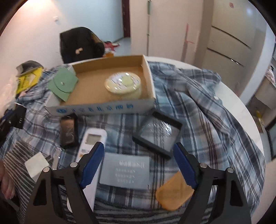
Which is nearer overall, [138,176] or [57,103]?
[138,176]

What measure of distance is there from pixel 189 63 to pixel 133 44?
2.816 feet

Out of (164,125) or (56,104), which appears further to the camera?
(56,104)

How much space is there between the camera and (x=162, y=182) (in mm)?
128

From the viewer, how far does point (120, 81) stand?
18.9 cm

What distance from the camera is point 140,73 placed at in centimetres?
28.4

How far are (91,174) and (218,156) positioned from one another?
0.18 meters

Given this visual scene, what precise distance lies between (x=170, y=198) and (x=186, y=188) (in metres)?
0.03

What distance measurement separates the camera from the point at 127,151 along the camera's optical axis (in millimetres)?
157

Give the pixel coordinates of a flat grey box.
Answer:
(125,170)

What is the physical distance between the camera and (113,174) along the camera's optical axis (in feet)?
0.39

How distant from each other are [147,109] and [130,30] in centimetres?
431.7

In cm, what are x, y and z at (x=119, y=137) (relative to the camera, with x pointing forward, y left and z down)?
(17.0, 2.9, 3.7)

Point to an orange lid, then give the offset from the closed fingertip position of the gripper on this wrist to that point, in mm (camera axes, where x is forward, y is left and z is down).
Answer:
(174, 191), offset (-25, -47, 62)

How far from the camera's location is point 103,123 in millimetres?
184

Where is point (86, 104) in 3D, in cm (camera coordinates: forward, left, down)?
(17.2, 9.0, -1.8)

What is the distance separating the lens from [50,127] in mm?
168

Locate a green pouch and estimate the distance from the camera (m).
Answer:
(63, 84), 0.220 m

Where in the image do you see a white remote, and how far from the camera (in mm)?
(93,140), 154 mm

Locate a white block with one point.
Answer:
[37,165]

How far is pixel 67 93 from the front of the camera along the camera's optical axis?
231 mm

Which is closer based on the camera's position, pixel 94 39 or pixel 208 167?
pixel 208 167

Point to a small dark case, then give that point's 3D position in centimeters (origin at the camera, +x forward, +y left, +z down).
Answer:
[69, 132], at (15.9, 12.1, 3.2)
